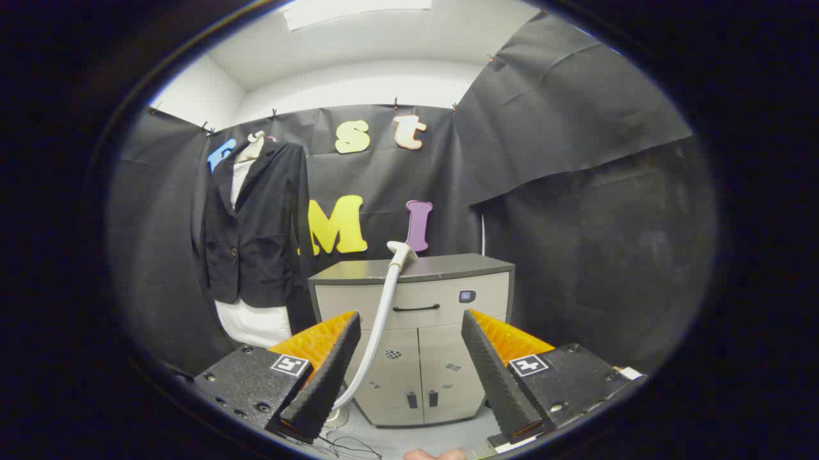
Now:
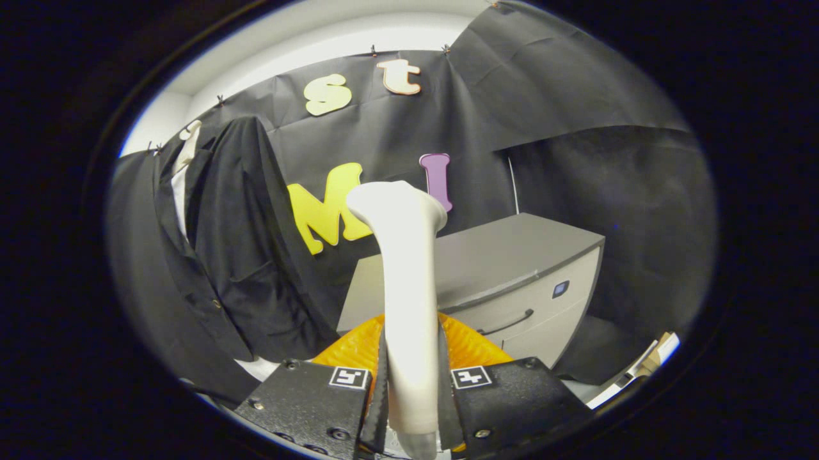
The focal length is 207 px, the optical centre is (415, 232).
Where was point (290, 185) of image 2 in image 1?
[310, 200]
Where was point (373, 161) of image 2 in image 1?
[372, 199]
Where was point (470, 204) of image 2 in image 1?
[443, 247]
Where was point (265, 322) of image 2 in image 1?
[264, 271]
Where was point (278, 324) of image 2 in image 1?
[271, 274]
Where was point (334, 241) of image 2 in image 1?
[328, 250]
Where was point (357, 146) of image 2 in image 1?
[363, 184]
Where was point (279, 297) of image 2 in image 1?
[281, 256]
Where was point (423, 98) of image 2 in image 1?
[422, 153]
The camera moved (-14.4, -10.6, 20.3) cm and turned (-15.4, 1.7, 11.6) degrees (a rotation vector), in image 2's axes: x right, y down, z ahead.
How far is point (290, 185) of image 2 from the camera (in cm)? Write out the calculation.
Same point in image 1: (310, 200)
Lens distortion: too large to triangulate
Estimated depth ≈ 61.2 cm
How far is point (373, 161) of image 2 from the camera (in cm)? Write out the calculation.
Same point in image 1: (372, 199)
Lens distortion: too large to triangulate
Estimated depth ≈ 70.3 cm
